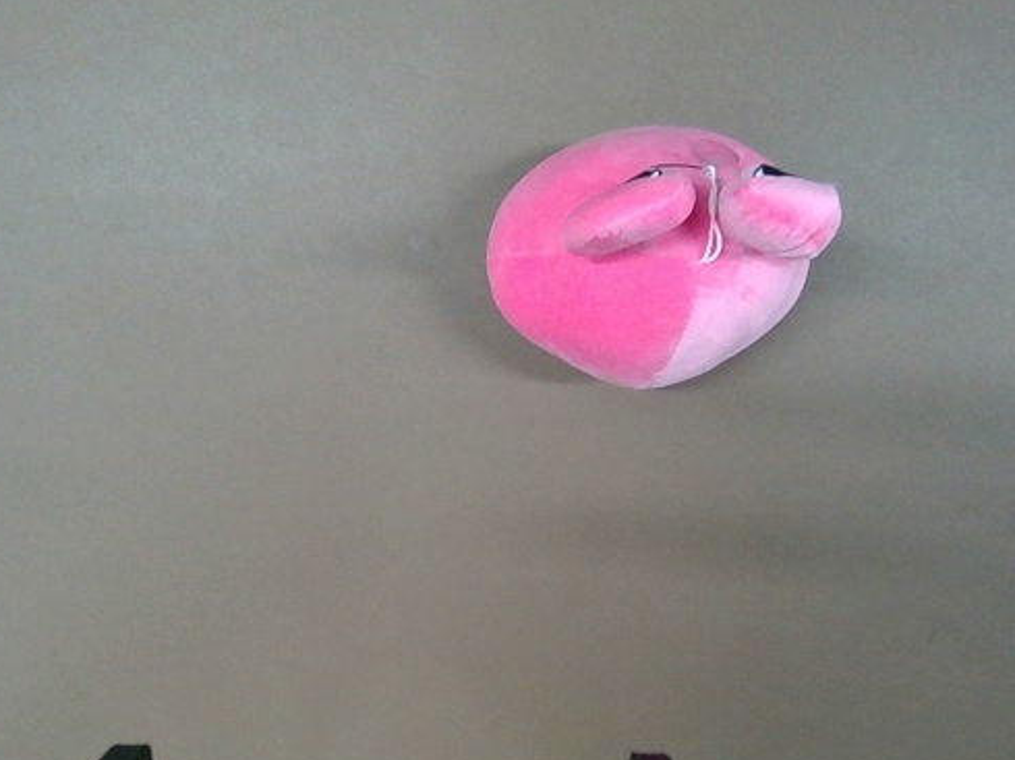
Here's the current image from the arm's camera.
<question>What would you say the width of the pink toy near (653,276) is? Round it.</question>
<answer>17 cm</answer>
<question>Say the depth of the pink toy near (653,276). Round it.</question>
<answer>40 cm</answer>
